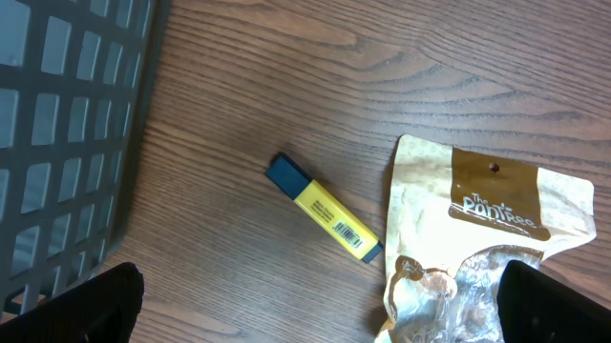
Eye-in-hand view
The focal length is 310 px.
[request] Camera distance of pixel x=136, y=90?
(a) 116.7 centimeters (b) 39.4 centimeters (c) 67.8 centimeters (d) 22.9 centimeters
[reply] (d) 22.9 centimeters
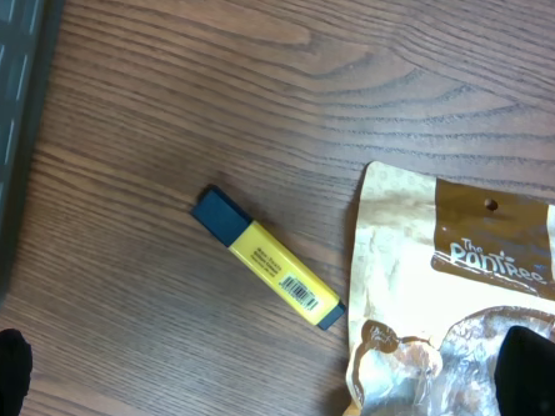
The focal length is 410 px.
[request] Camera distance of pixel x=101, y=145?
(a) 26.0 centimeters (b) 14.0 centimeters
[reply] (a) 26.0 centimeters
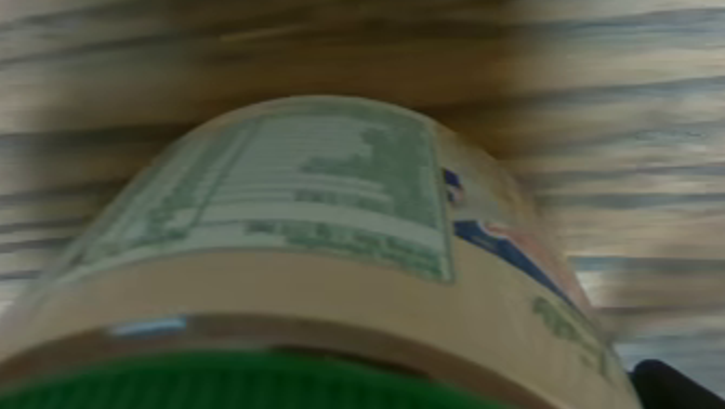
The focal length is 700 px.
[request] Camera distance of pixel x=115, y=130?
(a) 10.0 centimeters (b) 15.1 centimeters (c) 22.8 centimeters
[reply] (a) 10.0 centimeters
